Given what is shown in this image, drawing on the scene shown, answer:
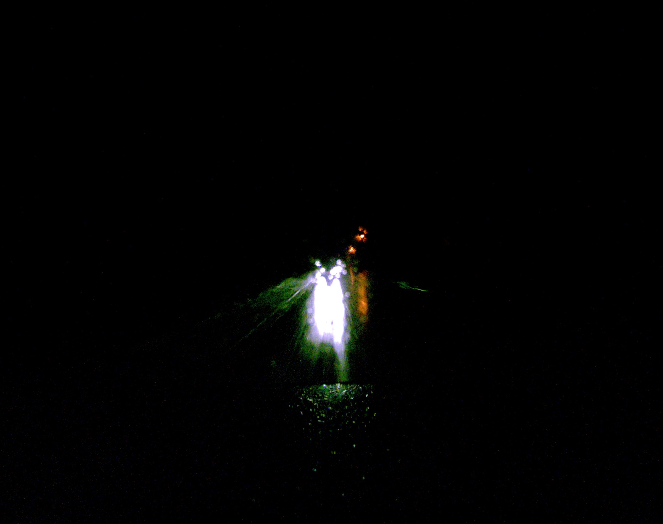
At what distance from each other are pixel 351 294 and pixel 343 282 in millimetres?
7171

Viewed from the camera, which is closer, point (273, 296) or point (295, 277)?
point (273, 296)

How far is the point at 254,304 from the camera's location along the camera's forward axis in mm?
9167

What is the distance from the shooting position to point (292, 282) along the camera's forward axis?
60.6ft

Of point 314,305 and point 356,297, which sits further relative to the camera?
point 356,297

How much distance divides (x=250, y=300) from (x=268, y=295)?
6.43ft

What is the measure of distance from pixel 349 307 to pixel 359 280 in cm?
1221

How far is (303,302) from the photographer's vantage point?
10095 millimetres

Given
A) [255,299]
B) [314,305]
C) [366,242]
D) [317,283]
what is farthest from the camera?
[366,242]

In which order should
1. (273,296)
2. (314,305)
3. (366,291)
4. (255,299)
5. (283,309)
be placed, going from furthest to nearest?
(366,291), (273,296), (255,299), (314,305), (283,309)

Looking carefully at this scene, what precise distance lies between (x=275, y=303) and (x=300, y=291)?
4.06 metres

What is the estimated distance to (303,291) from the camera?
13.9 metres

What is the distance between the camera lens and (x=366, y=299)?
10.4 m

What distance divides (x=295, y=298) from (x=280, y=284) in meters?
5.03

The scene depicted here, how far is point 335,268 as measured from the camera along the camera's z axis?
2688cm

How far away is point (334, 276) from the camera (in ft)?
90.3

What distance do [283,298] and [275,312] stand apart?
2.89 m

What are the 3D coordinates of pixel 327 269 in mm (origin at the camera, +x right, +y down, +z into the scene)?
(-603, 512, 25823)

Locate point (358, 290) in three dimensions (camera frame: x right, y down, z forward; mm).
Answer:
(1545, 1537, 14020)

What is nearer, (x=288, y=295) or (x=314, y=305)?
(x=314, y=305)

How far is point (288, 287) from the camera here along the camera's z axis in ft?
50.0

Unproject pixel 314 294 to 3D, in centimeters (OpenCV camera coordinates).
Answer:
(-99, 161, 1249)

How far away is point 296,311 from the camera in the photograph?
325 inches
